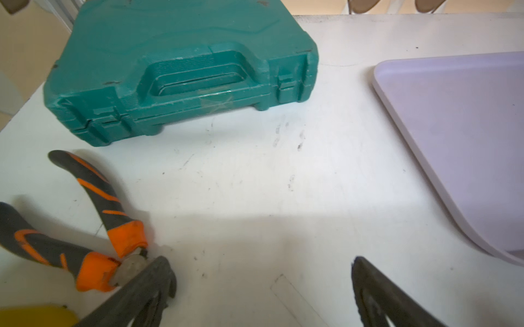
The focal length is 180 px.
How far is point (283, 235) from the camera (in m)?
0.141
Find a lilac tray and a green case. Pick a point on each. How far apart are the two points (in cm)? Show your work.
Lilac tray: pixel (453, 100), depth ≈ 21.5 cm
Green case: pixel (157, 63), depth ≈ 16.8 cm
Offset across the image ≈ 32.3 cm
Depth offset = 21.5 − 16.8 = 4.7 cm
Total distance = √(offset across the image² + depth offset²) = √(32.3² + 4.7²) = 32.6 cm
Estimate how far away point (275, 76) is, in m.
0.179
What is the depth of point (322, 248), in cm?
13.7
